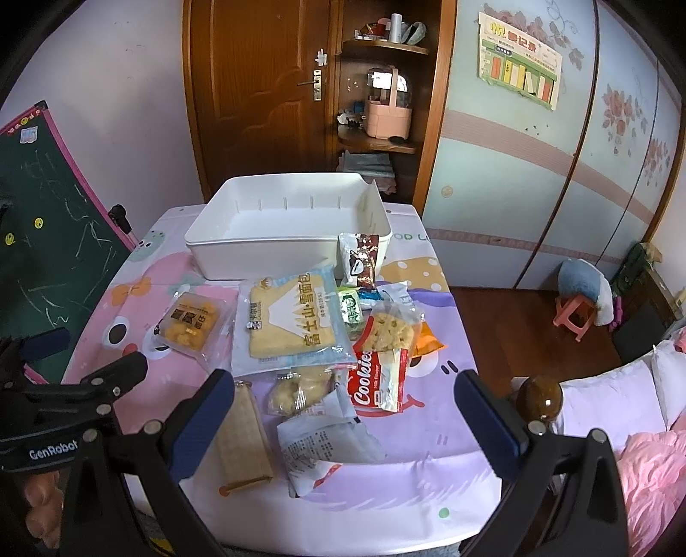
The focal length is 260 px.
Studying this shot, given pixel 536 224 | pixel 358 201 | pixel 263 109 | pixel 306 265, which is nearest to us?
pixel 306 265

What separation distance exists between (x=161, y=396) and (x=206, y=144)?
1.613 m

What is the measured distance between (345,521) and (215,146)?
5.883ft

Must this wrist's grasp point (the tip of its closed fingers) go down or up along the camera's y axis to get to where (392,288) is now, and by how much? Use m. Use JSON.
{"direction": "up", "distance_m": 0.046}

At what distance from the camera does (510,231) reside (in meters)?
1.068

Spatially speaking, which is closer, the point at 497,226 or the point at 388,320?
the point at 388,320

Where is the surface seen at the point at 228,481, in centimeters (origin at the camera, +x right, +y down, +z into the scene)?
(-11.9, 19.1, 19.9)

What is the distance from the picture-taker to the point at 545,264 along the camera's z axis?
120.8cm

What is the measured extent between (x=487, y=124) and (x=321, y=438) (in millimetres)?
1061

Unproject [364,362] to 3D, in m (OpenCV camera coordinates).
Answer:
(0.022, 0.072, 0.275)

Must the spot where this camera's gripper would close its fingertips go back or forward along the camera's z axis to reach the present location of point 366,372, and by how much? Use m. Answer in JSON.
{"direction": "forward", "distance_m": 0.140}

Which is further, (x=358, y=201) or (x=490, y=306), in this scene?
(x=490, y=306)

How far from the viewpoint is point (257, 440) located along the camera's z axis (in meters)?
0.232

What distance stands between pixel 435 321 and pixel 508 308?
1.229m

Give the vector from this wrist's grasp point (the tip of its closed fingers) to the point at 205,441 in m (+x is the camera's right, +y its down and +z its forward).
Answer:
(-0.051, 0.016, -0.056)

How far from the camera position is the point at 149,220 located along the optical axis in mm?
1008

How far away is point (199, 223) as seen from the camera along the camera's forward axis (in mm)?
377

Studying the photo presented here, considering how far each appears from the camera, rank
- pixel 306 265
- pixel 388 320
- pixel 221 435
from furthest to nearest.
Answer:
pixel 306 265 > pixel 388 320 > pixel 221 435

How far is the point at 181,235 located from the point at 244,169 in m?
1.194

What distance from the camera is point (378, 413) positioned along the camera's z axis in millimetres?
272

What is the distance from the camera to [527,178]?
851 millimetres

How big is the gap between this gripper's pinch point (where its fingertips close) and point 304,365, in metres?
0.138

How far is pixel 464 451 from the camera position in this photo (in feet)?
0.776

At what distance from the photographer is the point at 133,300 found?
1.180ft

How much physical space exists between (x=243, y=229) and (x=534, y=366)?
137.6cm

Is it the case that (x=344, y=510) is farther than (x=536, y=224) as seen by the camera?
No

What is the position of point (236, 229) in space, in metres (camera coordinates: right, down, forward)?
(-0.225, -0.139, 0.504)
